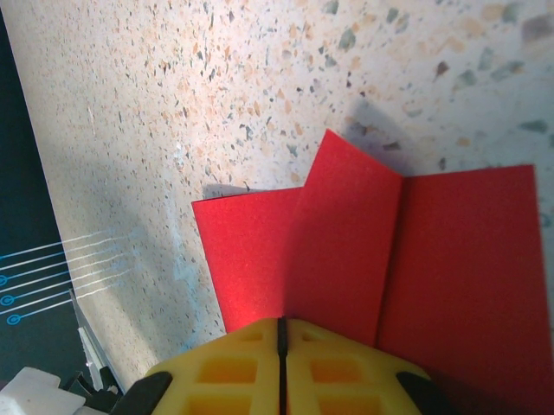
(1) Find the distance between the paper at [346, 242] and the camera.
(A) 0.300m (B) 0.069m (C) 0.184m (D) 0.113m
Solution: B
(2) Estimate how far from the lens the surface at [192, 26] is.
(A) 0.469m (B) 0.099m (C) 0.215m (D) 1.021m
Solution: B
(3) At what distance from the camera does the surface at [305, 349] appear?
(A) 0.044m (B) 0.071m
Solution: B
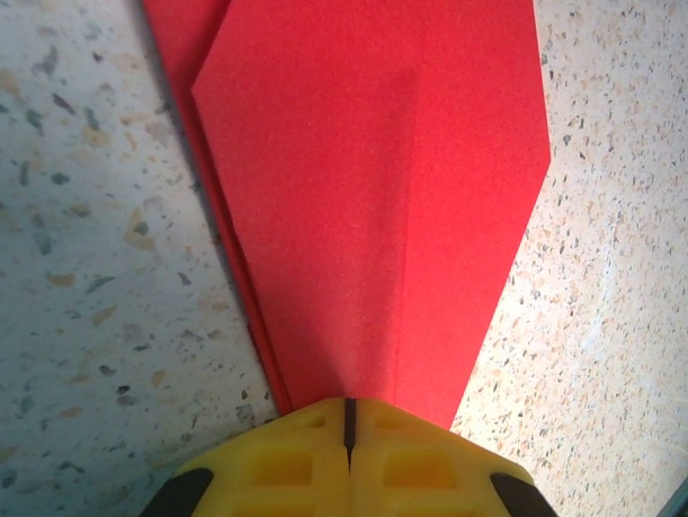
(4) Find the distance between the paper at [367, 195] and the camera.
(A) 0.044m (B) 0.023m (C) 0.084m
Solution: C
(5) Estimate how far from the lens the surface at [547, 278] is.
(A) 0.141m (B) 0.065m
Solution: A
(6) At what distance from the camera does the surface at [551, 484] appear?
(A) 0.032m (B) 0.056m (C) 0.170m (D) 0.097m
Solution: C
